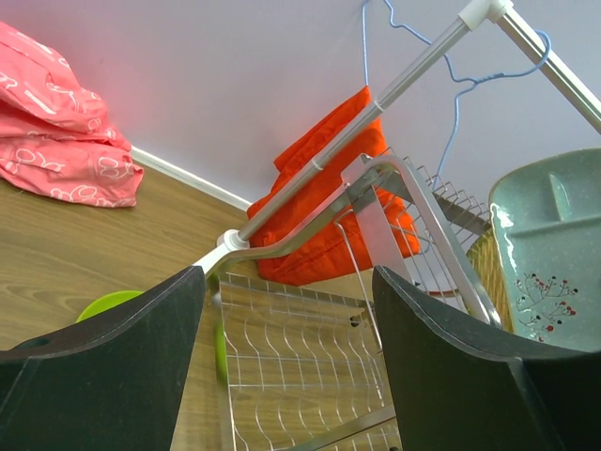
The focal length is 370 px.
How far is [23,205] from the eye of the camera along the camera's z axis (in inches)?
19.83

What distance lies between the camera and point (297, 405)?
598 millimetres

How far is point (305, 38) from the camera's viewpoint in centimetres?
58.8

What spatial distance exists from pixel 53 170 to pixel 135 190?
0.128 metres

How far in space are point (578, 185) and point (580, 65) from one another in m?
0.402

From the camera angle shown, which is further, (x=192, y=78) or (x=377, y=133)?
(x=192, y=78)

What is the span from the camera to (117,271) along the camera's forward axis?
1.764 feet

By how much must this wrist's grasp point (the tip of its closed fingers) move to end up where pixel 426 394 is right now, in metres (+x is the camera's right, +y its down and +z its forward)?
(0.036, 0.021, -0.061)

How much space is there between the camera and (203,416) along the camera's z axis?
0.494 meters

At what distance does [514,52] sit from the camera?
61.7 cm

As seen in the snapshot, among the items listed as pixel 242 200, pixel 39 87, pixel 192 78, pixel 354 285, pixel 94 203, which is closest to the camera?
pixel 39 87

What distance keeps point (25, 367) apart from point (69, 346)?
0.060 ft

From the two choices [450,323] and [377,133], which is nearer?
[450,323]

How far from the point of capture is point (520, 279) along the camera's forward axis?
42.8 cm

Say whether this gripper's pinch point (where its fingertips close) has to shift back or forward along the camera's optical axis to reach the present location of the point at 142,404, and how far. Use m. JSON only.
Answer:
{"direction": "back", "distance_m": 0.055}

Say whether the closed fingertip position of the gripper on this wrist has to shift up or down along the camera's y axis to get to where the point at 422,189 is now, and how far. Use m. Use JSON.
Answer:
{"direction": "up", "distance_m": 0.051}

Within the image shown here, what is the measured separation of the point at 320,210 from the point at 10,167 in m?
0.442

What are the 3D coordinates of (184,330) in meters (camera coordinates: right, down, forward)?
(-0.041, 0.035, 0.127)

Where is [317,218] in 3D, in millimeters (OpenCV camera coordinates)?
(15, -12, 380)

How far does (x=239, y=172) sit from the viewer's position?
773mm

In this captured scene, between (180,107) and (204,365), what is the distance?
0.443 metres

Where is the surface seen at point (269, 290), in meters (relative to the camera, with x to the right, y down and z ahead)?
(-0.062, 0.114, 0.690)

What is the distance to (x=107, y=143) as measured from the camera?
2.002ft

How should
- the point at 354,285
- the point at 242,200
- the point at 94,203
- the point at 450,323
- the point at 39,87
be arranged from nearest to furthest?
the point at 450,323
the point at 39,87
the point at 94,203
the point at 242,200
the point at 354,285

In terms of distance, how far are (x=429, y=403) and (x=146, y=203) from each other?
64.0 centimetres

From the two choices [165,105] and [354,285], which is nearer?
[165,105]

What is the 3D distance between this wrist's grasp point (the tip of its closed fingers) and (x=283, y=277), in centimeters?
51.6
